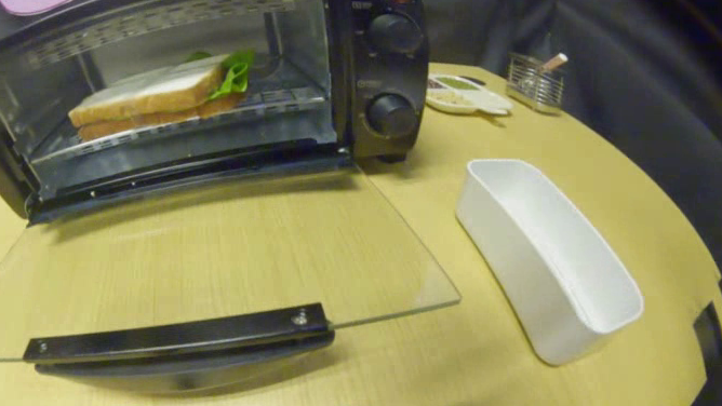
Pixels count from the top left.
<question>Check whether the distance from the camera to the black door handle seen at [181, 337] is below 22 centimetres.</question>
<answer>Yes</answer>
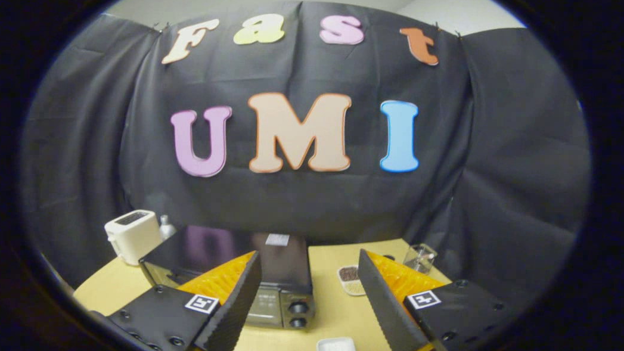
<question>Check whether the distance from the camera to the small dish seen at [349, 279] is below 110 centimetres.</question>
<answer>Yes</answer>
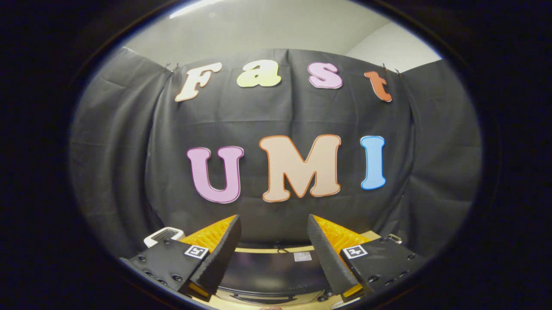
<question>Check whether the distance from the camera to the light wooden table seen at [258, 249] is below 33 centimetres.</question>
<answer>No</answer>
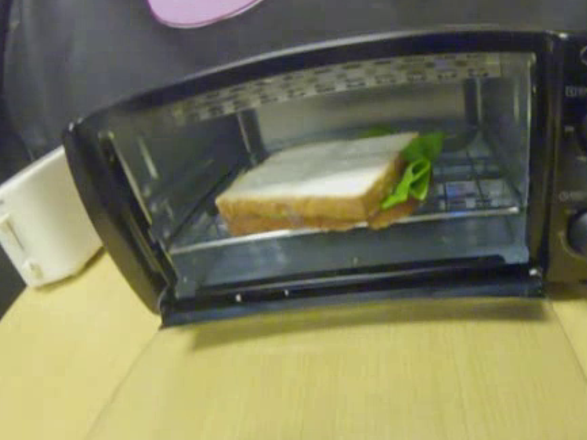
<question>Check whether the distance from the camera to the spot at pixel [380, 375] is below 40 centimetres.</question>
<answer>Yes</answer>
